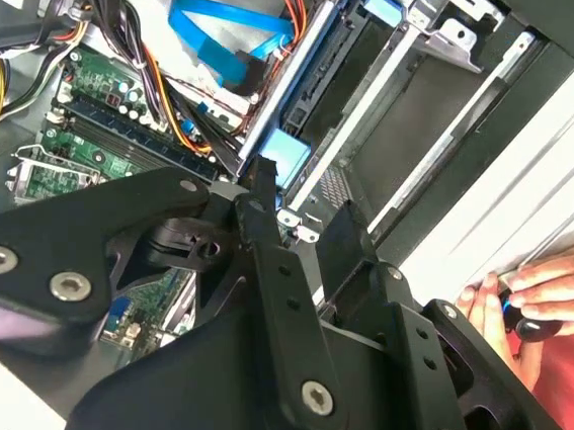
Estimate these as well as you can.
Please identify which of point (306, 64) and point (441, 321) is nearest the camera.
point (441, 321)

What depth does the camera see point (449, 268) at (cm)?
44.2 centimetres

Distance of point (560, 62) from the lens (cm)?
17.3 centimetres

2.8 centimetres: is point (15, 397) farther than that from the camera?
yes

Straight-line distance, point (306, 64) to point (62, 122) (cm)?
23.3 centimetres

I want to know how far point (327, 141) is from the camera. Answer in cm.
21.1 centimetres

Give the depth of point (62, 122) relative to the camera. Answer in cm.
32.7 centimetres

